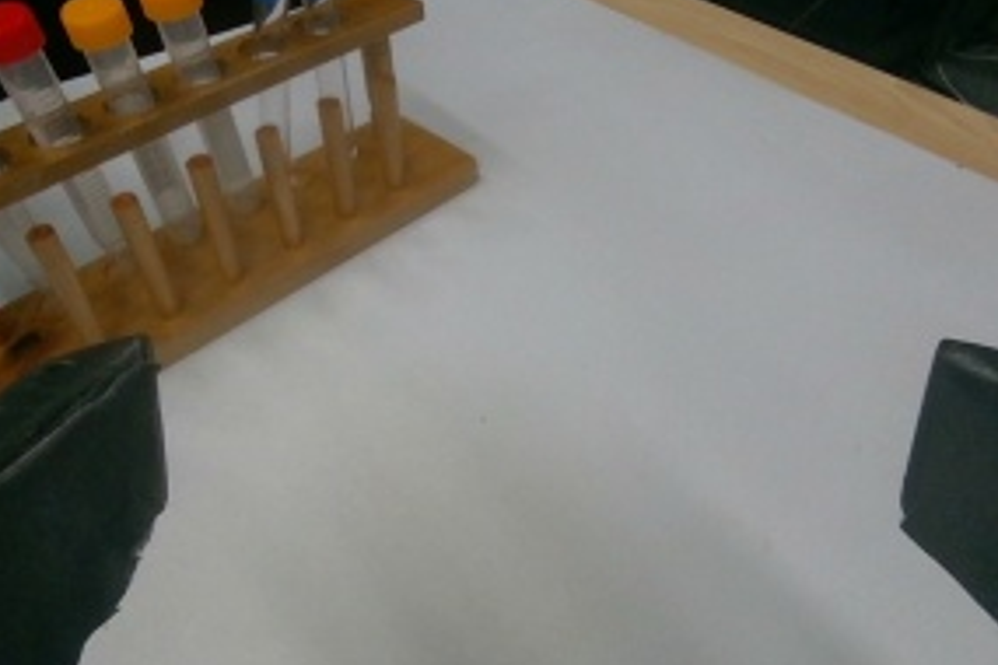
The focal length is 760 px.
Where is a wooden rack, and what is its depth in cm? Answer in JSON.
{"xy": [169, 292], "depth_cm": 30.1}
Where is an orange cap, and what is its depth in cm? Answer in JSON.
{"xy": [96, 19], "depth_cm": 25.5}
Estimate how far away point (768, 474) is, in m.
0.26
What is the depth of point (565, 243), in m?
0.35
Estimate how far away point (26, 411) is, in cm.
6.9
